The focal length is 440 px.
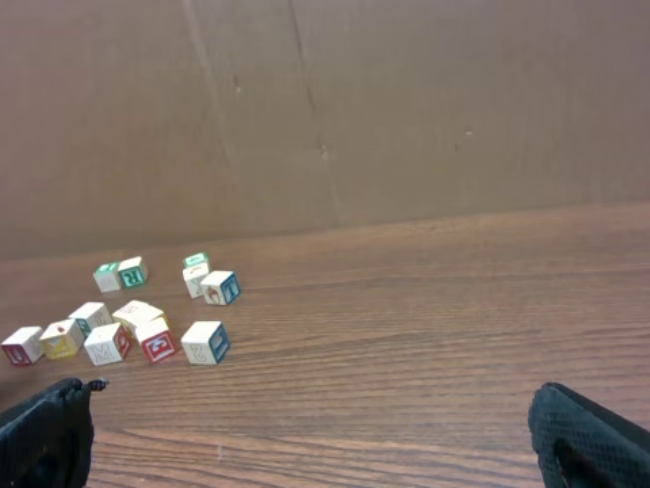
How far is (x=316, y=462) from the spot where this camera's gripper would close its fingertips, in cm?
23.8

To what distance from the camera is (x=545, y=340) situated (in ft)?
1.18

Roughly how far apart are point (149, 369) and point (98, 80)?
0.46 metres

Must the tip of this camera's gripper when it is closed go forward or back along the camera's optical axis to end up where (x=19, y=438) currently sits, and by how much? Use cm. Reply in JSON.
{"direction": "back", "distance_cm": 2.2}

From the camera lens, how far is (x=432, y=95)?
21.68 inches

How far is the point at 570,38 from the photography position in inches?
19.32

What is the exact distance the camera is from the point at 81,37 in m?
0.63

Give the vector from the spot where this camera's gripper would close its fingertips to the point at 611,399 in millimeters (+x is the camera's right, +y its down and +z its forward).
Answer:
(196, 71, 204)

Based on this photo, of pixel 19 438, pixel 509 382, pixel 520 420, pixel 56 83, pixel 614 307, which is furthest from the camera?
pixel 56 83

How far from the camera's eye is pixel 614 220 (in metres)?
0.51

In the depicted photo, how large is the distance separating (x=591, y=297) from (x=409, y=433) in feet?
0.72

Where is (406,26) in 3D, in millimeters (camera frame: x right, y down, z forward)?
(98, -259, 522)

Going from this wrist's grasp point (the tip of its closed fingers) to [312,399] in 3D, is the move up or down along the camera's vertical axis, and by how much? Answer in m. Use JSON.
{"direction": "down", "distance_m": 0.092}

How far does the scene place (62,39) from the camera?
636 millimetres

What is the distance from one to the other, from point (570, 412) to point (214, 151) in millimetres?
634

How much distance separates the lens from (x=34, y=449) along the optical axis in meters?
0.08

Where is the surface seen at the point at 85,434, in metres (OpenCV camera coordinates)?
(-0.051, 0.041, 0.094)

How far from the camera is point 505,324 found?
390 mm

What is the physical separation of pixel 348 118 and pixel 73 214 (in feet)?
1.79

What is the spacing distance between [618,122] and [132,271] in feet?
2.13

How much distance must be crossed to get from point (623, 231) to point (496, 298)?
193mm

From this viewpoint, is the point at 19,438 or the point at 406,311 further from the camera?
the point at 406,311

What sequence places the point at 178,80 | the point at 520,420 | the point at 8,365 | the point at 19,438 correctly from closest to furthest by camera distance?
the point at 19,438, the point at 520,420, the point at 8,365, the point at 178,80

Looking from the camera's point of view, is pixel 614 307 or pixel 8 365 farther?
pixel 8 365

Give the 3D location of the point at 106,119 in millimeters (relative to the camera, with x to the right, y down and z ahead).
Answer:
(-342, -194, 680)

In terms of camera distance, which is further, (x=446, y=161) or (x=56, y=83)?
(x=56, y=83)

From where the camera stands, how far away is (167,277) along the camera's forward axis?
627mm
